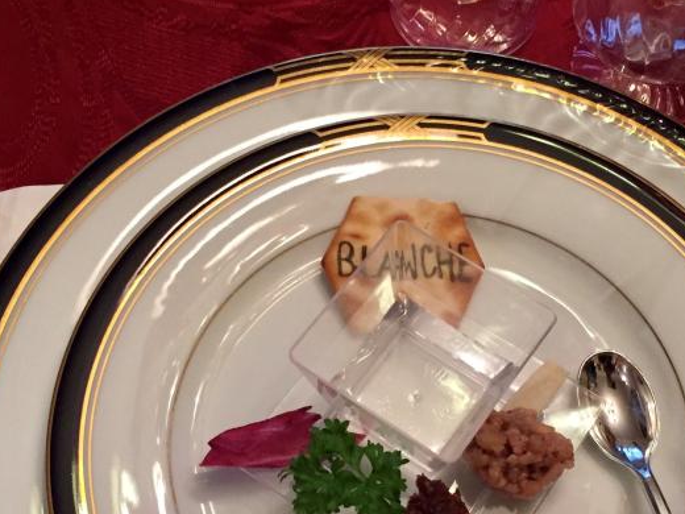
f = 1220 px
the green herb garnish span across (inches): 1.2
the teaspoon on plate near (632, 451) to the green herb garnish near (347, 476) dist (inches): 3.3
